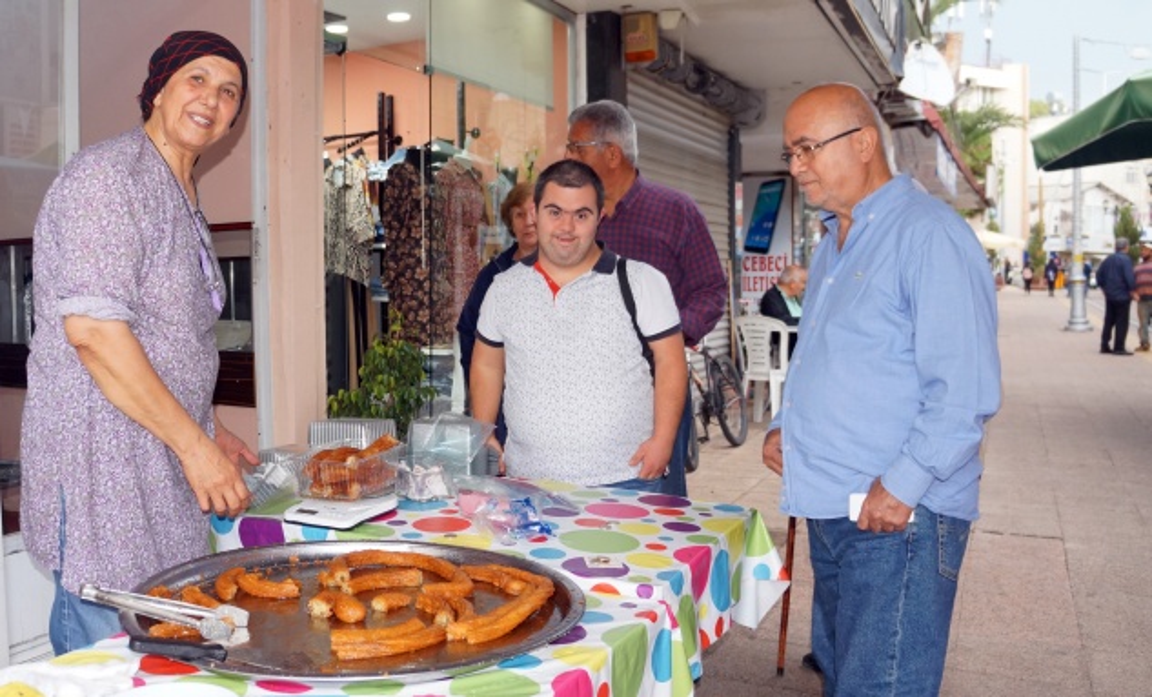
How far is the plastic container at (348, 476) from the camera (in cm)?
260.0
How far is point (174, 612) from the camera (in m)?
1.567
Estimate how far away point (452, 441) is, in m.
2.939
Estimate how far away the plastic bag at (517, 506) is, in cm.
247.9
